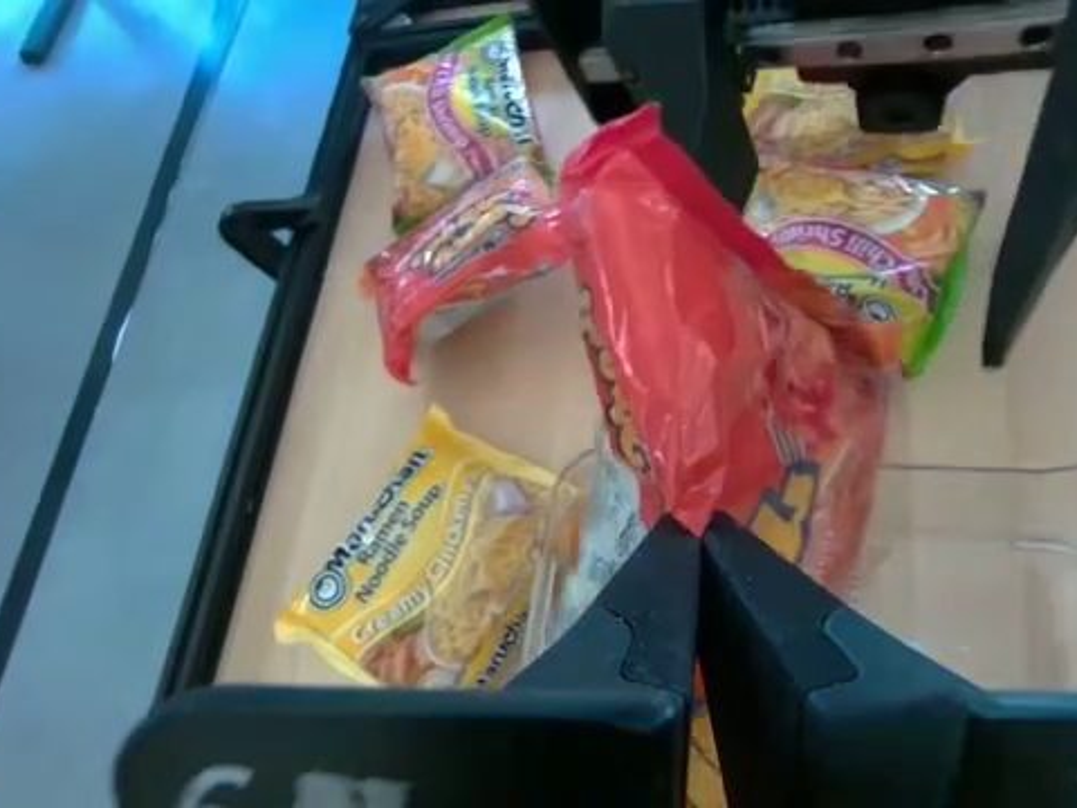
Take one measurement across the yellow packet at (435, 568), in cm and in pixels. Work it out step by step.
Real span: about 10.3 cm
Edge pixels: (359, 524), (523, 619)
Apparent span = sqrt((523 - 359)^2 + (619 - 524)^2) = 190 px
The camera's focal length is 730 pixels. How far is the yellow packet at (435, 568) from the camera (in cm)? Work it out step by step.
Distance = focal length * real span / apparent span = 730 * 10.3 / 190 = 39.6 cm
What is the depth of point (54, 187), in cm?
200.9
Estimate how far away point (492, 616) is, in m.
0.36
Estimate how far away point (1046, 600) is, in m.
0.34
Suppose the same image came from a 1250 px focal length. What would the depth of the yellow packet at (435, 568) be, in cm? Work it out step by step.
Distance = focal length * real span / apparent span = 1250 * 10.3 / 190 = 67.8 cm
